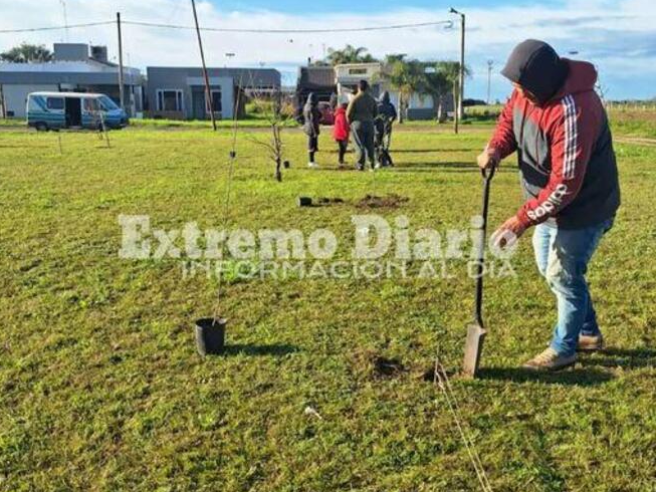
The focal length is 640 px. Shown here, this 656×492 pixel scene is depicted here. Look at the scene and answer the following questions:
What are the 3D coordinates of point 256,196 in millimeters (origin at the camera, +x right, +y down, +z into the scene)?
(-1091, -761, 9777)

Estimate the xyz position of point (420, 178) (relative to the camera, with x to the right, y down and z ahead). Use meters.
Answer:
(1.70, -1.25, 11.81)

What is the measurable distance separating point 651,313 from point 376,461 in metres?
2.82

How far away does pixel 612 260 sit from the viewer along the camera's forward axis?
6.11 metres

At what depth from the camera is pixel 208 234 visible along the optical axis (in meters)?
7.23

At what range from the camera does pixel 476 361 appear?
3.60 m

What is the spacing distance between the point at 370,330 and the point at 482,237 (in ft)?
3.69

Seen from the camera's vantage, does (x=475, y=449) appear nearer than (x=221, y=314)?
Yes

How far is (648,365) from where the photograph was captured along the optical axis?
3759 millimetres

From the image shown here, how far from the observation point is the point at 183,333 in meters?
4.29

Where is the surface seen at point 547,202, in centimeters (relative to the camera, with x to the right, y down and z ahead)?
(105, -21, 309)

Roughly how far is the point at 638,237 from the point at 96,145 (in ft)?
59.1

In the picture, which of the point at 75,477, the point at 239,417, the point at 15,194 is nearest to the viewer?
the point at 75,477

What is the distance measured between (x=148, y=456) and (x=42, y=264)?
369 cm

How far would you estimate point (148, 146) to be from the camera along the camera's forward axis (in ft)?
66.9

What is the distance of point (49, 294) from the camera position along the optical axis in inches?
200

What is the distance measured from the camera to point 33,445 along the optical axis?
2.92 m

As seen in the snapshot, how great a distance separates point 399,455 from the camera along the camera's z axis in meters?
2.86

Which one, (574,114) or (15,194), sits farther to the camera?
(15,194)

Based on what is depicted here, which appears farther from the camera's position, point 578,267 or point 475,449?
point 578,267

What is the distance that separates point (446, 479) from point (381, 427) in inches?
18.6

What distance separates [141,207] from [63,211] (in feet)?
3.33

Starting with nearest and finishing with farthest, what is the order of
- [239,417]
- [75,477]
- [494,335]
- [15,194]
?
[75,477]
[239,417]
[494,335]
[15,194]
